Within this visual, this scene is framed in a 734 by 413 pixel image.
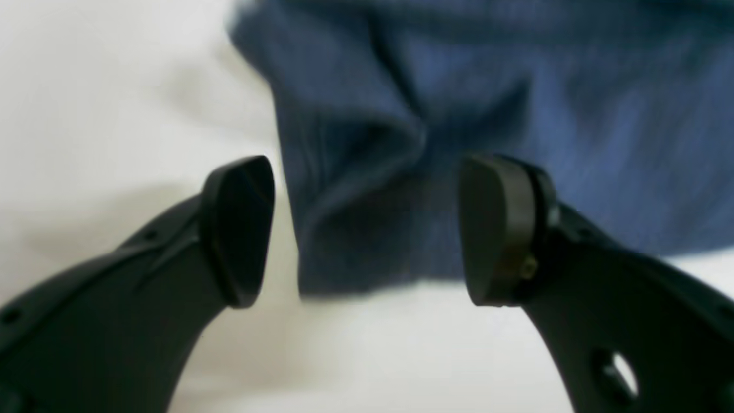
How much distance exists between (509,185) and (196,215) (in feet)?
0.238

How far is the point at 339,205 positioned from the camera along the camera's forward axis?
0.152 m

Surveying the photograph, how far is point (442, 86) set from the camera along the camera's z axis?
141mm

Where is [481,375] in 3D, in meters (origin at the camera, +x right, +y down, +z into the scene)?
(0.048, 0.071, 0.148)

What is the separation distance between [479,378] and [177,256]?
5.08 inches

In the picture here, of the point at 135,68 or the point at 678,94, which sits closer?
the point at 678,94

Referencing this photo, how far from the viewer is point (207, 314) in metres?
0.085

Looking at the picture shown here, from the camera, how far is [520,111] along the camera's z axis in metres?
0.138

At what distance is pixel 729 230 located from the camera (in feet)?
0.445

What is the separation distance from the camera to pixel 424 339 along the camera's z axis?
0.496ft

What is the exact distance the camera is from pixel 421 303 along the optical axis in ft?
0.496

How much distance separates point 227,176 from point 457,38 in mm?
109

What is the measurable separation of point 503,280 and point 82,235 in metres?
0.214

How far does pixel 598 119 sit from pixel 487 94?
0.045 metres

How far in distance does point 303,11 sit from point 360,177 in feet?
0.253

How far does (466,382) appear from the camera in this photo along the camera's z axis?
0.149m

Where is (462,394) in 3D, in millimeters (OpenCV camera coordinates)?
(40, 79, 149)

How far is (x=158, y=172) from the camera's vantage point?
7.08 inches

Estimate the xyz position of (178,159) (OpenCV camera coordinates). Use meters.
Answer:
(-0.093, -0.023, 0.177)
